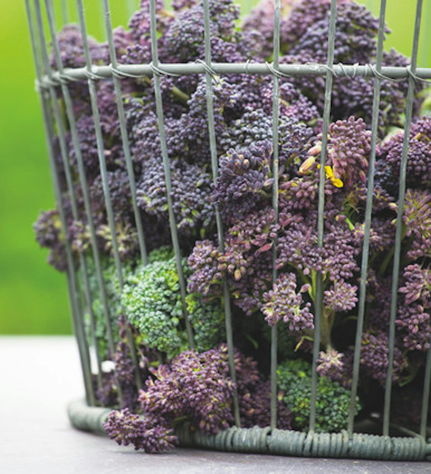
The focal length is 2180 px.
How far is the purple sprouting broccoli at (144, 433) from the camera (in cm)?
116.1
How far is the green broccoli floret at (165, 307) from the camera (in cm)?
117.3
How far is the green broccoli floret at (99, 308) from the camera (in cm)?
124.5
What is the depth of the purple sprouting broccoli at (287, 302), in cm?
113.9
